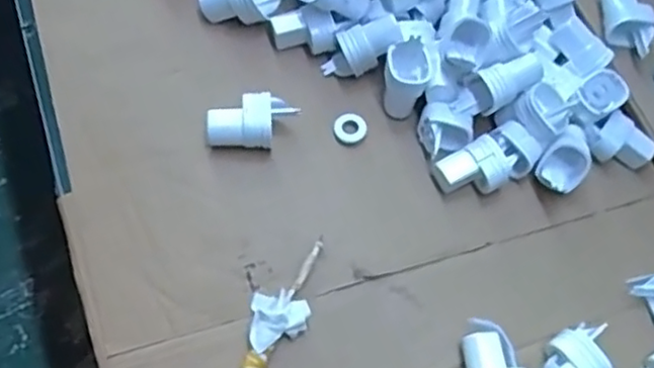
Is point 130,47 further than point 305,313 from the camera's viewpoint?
Yes

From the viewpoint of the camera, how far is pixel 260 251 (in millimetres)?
430

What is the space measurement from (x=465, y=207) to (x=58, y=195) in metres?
0.27

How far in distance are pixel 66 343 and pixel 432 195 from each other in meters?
0.81

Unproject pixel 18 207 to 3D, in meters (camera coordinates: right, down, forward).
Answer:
(-0.533, 0.041, 1.157)

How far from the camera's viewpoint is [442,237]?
45.6cm

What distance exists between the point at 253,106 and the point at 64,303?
0.80 metres

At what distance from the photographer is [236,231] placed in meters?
0.43

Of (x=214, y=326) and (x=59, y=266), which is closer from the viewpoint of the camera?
(x=214, y=326)

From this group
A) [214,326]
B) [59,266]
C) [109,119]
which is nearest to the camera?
[214,326]

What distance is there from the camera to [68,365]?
1.06m

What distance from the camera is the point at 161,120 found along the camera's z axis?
1.508ft

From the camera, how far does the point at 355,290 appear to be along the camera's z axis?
0.43 meters

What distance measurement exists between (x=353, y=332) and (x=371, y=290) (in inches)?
1.14

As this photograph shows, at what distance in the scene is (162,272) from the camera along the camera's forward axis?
0.42 meters

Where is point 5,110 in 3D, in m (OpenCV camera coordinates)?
(-0.593, -0.135, 1.235)

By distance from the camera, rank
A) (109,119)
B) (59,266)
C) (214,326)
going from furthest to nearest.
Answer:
1. (59,266)
2. (109,119)
3. (214,326)

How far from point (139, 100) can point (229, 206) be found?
102 mm

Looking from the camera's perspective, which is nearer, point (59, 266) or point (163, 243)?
point (163, 243)

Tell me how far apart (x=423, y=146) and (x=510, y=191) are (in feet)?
0.23

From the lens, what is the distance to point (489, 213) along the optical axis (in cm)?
46.7

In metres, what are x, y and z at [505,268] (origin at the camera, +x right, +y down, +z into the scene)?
(0.121, 0.057, 0.455)

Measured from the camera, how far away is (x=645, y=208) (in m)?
0.49
